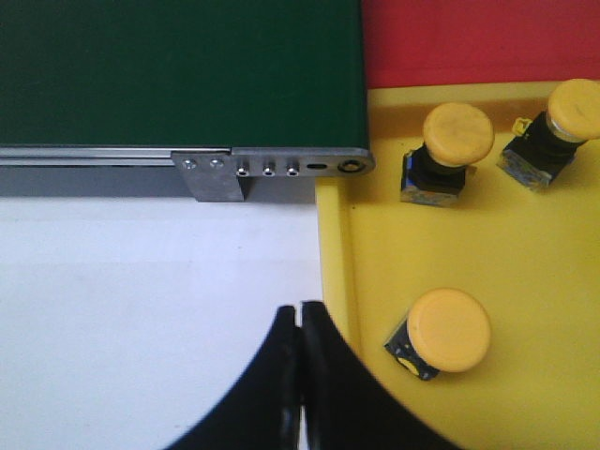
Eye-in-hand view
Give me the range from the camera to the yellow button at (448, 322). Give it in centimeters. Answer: It's 21.4 centimeters away.
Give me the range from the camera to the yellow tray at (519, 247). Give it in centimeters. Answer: It's 30.5 centimeters away.
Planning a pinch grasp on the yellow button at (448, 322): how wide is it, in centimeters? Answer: 3.7 centimeters
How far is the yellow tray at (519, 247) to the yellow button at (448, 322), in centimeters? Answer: Roughly 12.2 centimeters.
